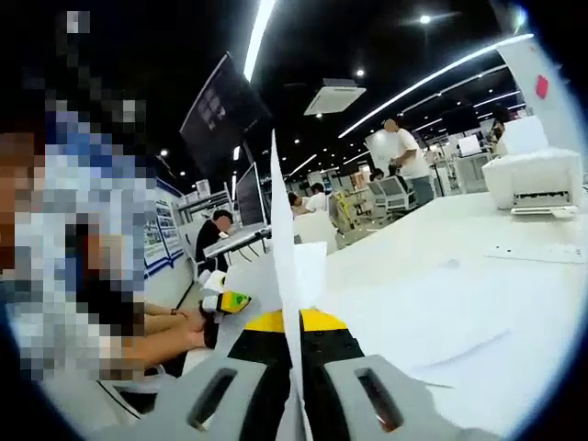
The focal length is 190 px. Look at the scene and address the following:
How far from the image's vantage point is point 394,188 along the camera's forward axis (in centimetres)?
268.9

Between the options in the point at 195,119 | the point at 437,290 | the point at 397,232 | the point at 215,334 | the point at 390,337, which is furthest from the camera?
the point at 195,119

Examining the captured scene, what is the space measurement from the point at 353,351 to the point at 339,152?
17.105 feet

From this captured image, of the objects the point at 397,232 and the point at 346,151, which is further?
the point at 346,151

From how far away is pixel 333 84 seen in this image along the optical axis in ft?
7.797

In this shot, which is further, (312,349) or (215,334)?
(215,334)

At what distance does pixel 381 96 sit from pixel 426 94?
1.424 metres

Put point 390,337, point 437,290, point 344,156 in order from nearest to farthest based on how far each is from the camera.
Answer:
point 390,337 → point 437,290 → point 344,156

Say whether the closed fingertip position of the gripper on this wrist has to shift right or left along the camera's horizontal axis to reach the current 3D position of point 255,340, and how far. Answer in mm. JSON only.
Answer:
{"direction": "left", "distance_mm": 29}

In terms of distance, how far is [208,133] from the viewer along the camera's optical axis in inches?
30.23

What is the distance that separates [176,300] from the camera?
2.544m

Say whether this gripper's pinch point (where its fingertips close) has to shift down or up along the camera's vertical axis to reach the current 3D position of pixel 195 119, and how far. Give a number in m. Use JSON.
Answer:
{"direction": "up", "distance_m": 0.570}

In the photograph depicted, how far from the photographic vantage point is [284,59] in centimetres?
185.0

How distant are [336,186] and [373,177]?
4.549 feet

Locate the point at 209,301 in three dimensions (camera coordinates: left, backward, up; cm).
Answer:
(13.2, -25.8, -12.1)

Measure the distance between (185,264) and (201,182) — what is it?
2092 mm

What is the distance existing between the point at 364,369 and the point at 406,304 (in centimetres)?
25.1

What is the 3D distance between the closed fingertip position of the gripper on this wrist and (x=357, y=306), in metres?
0.209

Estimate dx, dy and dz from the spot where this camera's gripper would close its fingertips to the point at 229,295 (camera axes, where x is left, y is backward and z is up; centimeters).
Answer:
(10.4, -12.0, -4.7)

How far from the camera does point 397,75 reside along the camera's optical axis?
2.405 meters

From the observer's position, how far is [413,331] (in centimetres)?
18.3

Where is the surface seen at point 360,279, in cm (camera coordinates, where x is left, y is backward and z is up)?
(-14.0, -38.2, -12.1)

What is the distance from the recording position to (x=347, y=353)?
62 mm

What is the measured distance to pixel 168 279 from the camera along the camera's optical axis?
8.362ft

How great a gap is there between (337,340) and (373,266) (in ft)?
1.272

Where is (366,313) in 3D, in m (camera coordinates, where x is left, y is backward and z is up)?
(-0.111, -0.265, -0.143)
